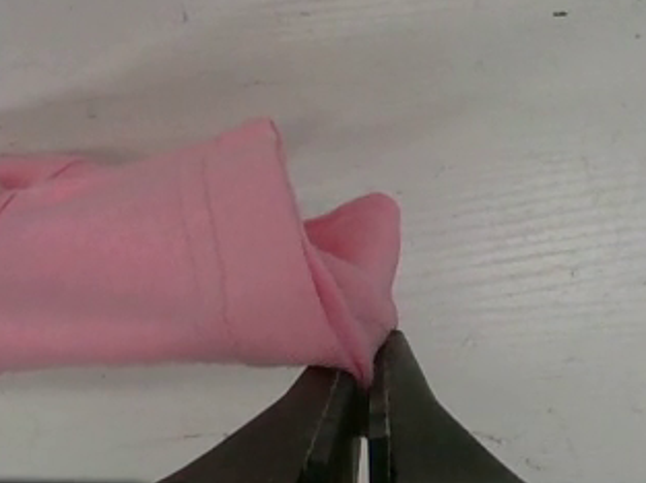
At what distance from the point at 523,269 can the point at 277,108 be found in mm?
106

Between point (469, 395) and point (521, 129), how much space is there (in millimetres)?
104

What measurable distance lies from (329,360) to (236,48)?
0.576 feet

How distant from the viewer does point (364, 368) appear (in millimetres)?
125

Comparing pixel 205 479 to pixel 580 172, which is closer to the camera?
pixel 205 479

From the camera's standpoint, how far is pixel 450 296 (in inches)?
11.76

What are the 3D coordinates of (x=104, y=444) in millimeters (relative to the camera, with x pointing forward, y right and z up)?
(326, -86, -80)

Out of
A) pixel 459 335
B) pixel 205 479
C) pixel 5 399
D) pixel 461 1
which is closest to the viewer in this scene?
pixel 205 479

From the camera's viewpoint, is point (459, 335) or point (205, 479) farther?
point (459, 335)

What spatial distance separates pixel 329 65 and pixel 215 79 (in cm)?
3.9

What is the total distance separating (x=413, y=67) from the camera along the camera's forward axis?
278 mm

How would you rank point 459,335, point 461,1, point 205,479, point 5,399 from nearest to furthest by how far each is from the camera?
point 205,479 < point 461,1 < point 459,335 < point 5,399

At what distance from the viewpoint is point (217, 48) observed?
282 millimetres

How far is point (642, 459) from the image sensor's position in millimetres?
309

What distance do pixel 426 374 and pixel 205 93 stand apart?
13.1cm

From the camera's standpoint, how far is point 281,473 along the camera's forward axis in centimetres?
8.4

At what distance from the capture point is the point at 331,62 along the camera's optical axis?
0.280 m

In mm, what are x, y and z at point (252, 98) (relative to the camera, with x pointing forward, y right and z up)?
(285, -24, 50)

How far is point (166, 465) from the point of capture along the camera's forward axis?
1.072 ft

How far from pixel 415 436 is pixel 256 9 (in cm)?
21.1

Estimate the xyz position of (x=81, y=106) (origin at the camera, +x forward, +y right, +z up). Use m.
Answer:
(0.291, -0.083, 0.047)

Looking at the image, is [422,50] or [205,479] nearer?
[205,479]

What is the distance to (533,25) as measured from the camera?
10.64 inches
